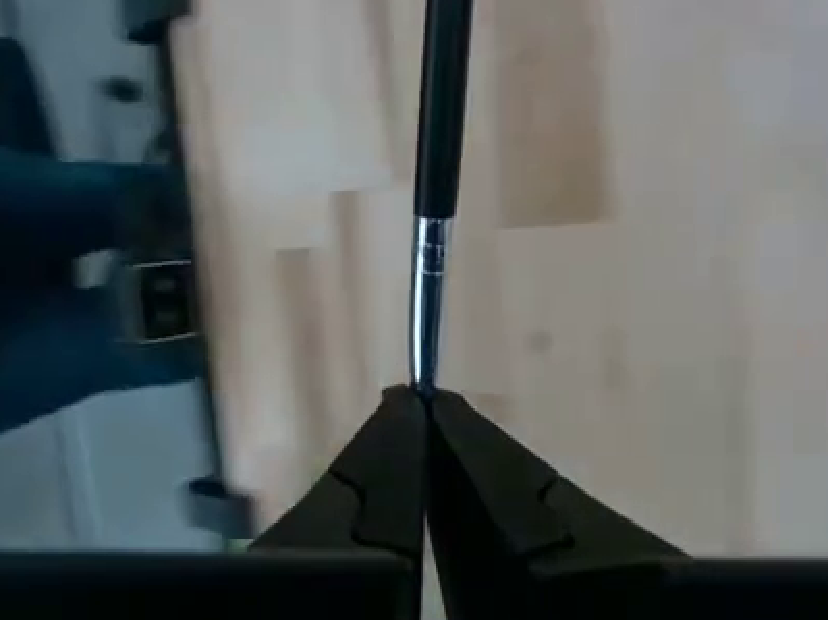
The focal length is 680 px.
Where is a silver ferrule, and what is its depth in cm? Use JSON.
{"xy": [432, 237], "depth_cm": 9.8}
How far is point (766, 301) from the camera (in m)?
0.243
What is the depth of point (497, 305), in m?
0.301
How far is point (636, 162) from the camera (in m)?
0.260
